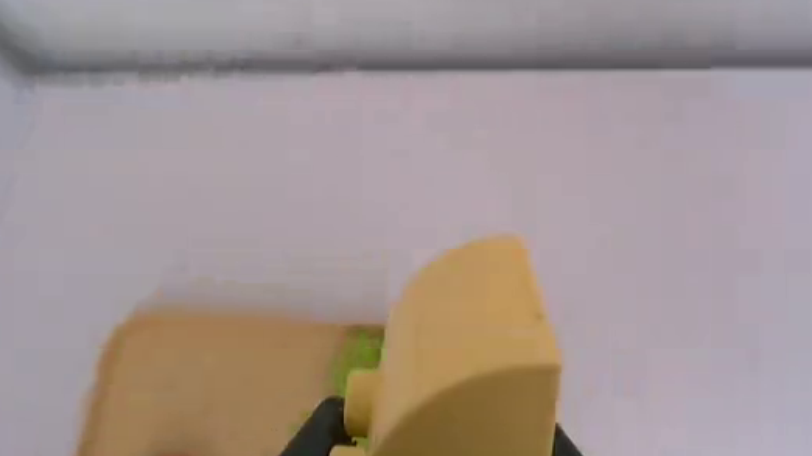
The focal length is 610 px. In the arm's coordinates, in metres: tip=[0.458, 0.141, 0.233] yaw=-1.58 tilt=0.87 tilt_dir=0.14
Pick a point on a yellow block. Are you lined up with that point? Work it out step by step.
Yellow block: pixel (467, 416)
Spot straight below the gripper: (428, 425)
Offset right in the picture ≈ 0.011 m
Offset up in the picture ≈ -0.001 m
Picture right, in the arm's axes = (cos(yaw), sin(yaw)) = (cos(-1.58), sin(-1.58)) = (-0.009, -1.000)
Picture up, in the arm's axes = (-sin(yaw), cos(yaw)) = (1.000, -0.009)
Move = offset right * picture right + offset up * picture up = 0.011 * (-0.009, -1.000) + (-0.001) * (1.000, -0.009) = (-0.001, -0.011) m
Goal = tip + move = (0.458, 0.141) + (-0.001, -0.011) = (0.457, 0.130) m
Length of the move = sqrt((-0.001)^2 + (-0.011)^2) = 0.011 m
Lined up (within 0.02 m)? 0.011 < 0.02, so yes
